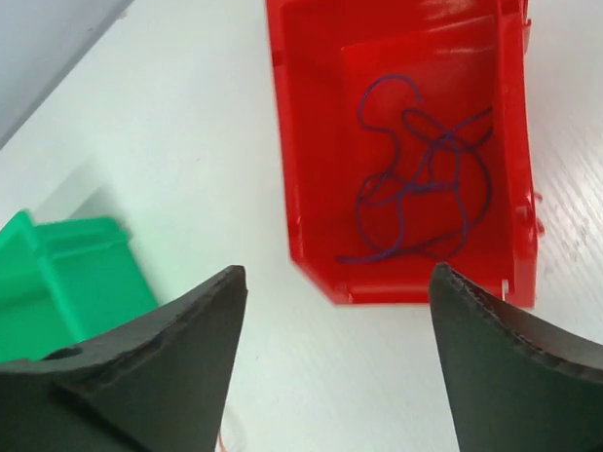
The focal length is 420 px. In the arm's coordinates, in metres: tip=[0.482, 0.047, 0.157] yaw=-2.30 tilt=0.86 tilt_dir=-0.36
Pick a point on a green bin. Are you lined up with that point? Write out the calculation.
Green bin: pixel (53, 286)
Going straight down, the gripper lands at: (413, 227)
Error right in the image ≈ -0.248 m
Error up in the image ≈ -0.047 m
Image right, in the arm's axes = (cos(yaw), sin(yaw)) = (cos(-2.30), sin(-2.30)) = (-0.666, -0.746)
Image up, in the arm's axes = (-sin(yaw), cos(yaw)) = (0.746, -0.666)
Move = error right × image right + error up × image up = -0.248 × (-0.666, -0.746) + (-0.047) × (0.746, -0.666) = (0.130, 0.216) m
Target = tip + move = (0.482, 0.047) + (0.130, 0.216) = (0.612, 0.263) m
Length of the move = √(0.130² + 0.216²) = 0.252 m
Lined up (within 0.02 m)? 0.252 ≥ 0.02, so no
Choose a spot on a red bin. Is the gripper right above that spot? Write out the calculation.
Red bin: pixel (431, 35)
Going straight down, the gripper lands at: (413, 227)
Error right in the image ≈ 0.010 m
Error up in the image ≈ 0.118 m
Image right, in the arm's axes = (cos(yaw), sin(yaw)) = (cos(-2.30), sin(-2.30)) = (-0.666, -0.746)
Image up, in the arm's axes = (-sin(yaw), cos(yaw)) = (0.746, -0.666)
Move = error right × image right + error up × image up = 0.010 × (-0.666, -0.746) + 0.118 × (0.746, -0.666) = (0.081, -0.086) m
Target = tip + move = (0.482, 0.047) + (0.081, -0.086) = (0.563, -0.039) m
Length of the move = √(0.081² + (-0.086)²) = 0.118 m
Lined up (within 0.02 m)? 0.118 ≥ 0.02, so no
